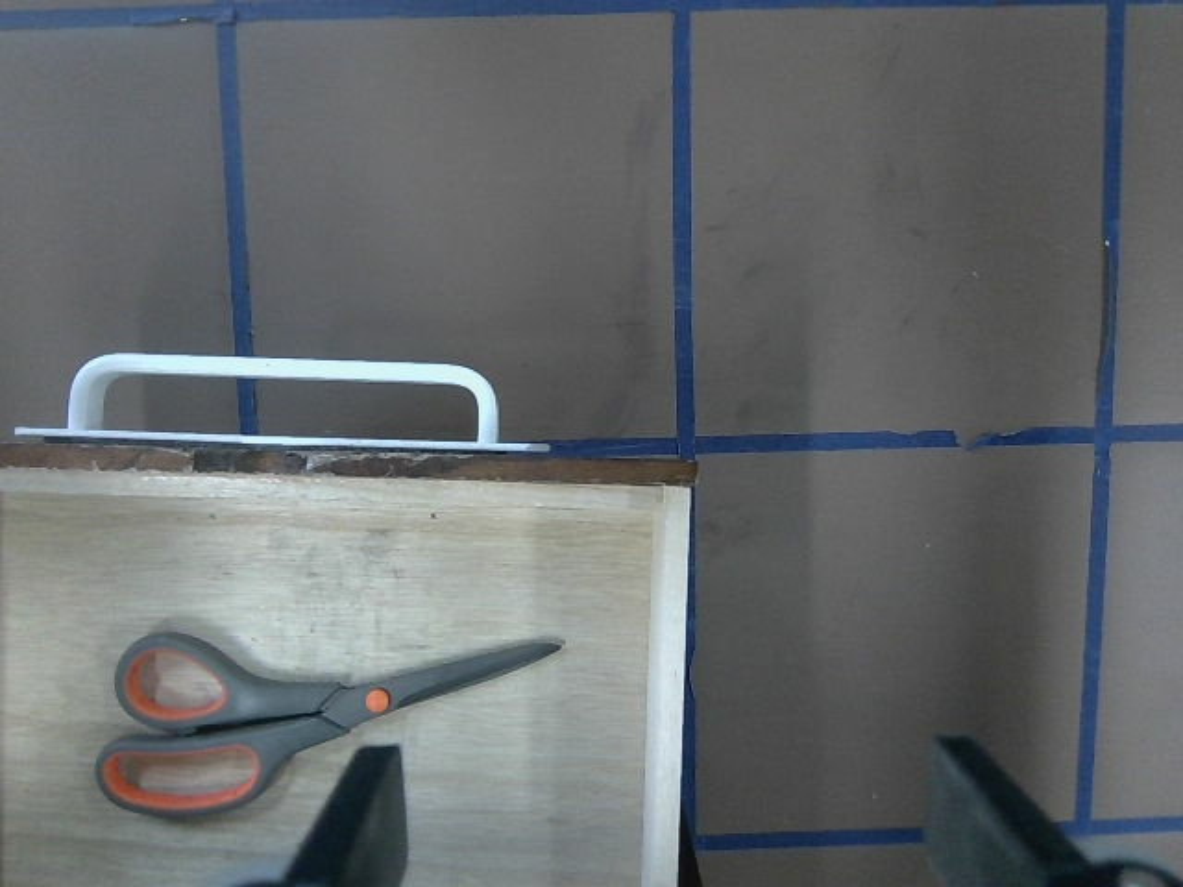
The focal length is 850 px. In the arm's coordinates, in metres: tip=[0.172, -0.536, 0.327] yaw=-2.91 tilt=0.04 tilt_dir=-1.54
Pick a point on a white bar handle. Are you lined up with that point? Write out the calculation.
White bar handle: pixel (93, 379)
Where the gripper would land: (620, 548)
Gap right in the image ≈ -0.207 m
Gap up in the image ≈ 0.077 m
Image right, in the arm's axes = (cos(yaw), sin(yaw)) = (cos(-2.91), sin(-2.91)) = (-0.973, -0.230)
Image up, in the arm's axes = (-sin(yaw), cos(yaw)) = (0.230, -0.973)
Move = gap right · image right + gap up · image up = -0.207 · (-0.973, -0.230) + 0.077 · (0.230, -0.973) = (0.219, -0.027) m
Target = tip + move = (0.172, -0.536) + (0.219, -0.027) = (0.391, -0.563) m
Length of the move = √(0.219² + (-0.027)²) = 0.221 m
Lined up (within 0.02 m)? 0.221 ≥ 0.02, so no
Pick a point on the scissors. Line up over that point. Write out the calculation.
Scissors: pixel (235, 721)
Where the gripper would land: (620, 548)
Gap right in the image ≈ -0.166 m
Gap up in the image ≈ -0.070 m
Image right, in the arm's axes = (cos(yaw), sin(yaw)) = (cos(-2.91), sin(-2.91)) = (-0.973, -0.230)
Image up, in the arm's axes = (-sin(yaw), cos(yaw)) = (0.230, -0.973)
Move = gap right · image right + gap up · image up = -0.166 · (-0.973, -0.230) + (-0.070) · (0.230, -0.973) = (0.145, 0.106) m
Target = tip + move = (0.172, -0.536) + (0.145, 0.106) = (0.317, -0.430) m
Length of the move = √(0.145² + 0.106²) = 0.180 m
Lined up before the move (within 0.02 m)? 0.180 ≥ 0.02, so no
